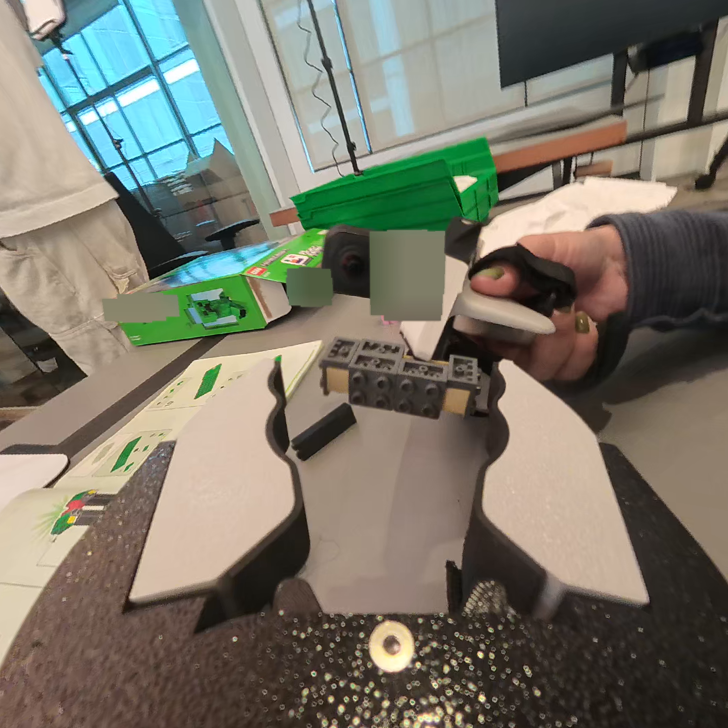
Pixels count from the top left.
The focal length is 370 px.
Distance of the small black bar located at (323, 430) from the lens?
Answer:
26.1 centimeters
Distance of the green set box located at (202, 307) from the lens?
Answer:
52.9 centimeters
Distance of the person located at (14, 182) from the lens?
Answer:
77.3 centimeters
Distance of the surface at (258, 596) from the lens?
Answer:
6.7 centimeters
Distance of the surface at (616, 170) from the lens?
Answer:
332.2 centimeters
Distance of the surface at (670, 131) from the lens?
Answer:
208.9 centimeters
